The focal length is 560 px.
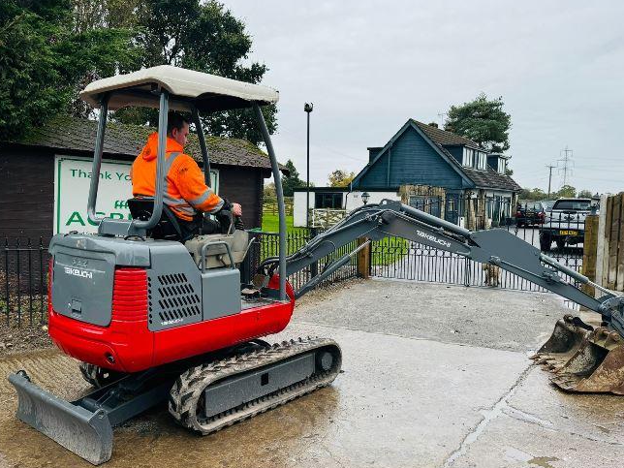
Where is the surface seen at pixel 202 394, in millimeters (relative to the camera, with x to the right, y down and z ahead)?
(-830, 1224, 4277)

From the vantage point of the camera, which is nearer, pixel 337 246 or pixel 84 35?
pixel 337 246

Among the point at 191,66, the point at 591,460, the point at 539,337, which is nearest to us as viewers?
the point at 591,460

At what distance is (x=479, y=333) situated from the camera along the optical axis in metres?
7.82

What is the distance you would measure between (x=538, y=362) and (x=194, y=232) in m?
4.27

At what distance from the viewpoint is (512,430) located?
15.0 feet

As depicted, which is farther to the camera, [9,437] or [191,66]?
[191,66]

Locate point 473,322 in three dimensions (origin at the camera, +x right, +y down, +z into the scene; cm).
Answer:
(242, 133, 851)

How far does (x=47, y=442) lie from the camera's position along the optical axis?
166 inches

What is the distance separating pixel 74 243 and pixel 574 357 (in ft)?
16.5

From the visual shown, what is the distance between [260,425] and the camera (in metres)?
4.57

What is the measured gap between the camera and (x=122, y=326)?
3740 mm

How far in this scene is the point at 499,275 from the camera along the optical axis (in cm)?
1207

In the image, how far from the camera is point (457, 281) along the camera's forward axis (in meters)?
12.6

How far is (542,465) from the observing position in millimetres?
4012

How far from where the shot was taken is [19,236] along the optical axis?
9.20 metres

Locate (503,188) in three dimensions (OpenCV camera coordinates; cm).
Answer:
(1283, -305, 3804)

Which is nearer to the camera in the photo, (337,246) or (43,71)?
(337,246)

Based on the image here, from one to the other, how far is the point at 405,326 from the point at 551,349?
2.14 meters

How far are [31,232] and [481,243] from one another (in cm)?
734

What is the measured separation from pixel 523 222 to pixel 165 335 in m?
30.9

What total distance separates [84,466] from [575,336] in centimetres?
522

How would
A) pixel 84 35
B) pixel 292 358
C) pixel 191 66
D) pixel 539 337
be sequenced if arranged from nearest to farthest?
pixel 292 358 < pixel 539 337 < pixel 84 35 < pixel 191 66
